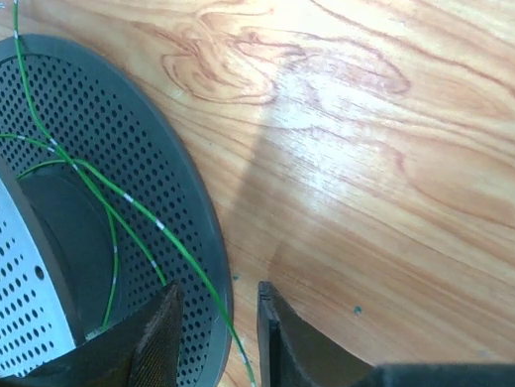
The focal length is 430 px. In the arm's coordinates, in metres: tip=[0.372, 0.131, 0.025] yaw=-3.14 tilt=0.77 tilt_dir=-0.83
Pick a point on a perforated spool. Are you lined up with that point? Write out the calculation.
Perforated spool: pixel (104, 121)
Spot straight below the gripper: (237, 281)
Gap right in the picture: about -0.058 m
Gap up in the picture: about 0.055 m
Picture right, in the arm's axes = (cos(yaw), sin(yaw)) = (cos(-3.14), sin(-3.14)) = (-1.000, -0.002)
Picture up, in the arm's axes = (-sin(yaw), cos(yaw)) = (0.002, -1.000)
Move = gap right * picture right + gap up * picture up = -0.058 * (-1.000, -0.002) + 0.055 * (0.002, -1.000) = (0.058, -0.055) m
New position = tip + move = (0.372, 0.131) + (0.058, -0.055) = (0.430, 0.076) m
Distance to move = sqrt(0.058^2 + (-0.055)^2) = 0.080 m
Lined up (within 0.02 m)? 0.080 >= 0.02, so no
